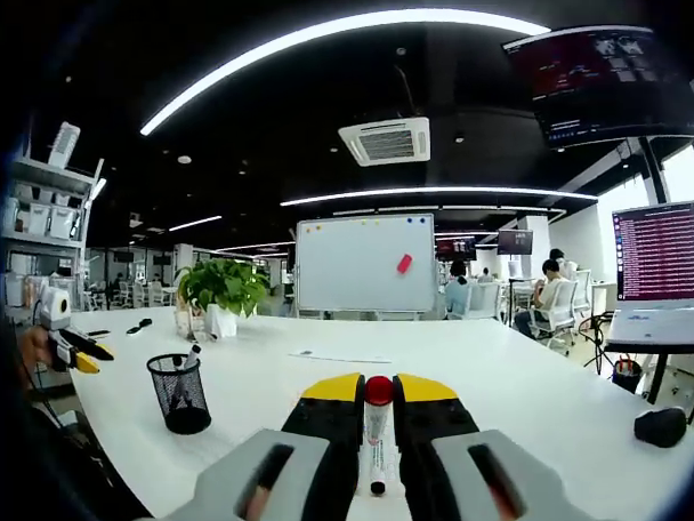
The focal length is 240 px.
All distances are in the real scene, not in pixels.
Point (352,227) lies at a distance from point (565,248) of about 5.63 meters.
Point (462,298) lies at a distance from point (168,283) of about 6.51 meters.
Point (508,189) lies at a distance from point (570,302) of about 2.52 meters.
Of point (570,302) and point (168,283), the one with the larger depth is point (168,283).
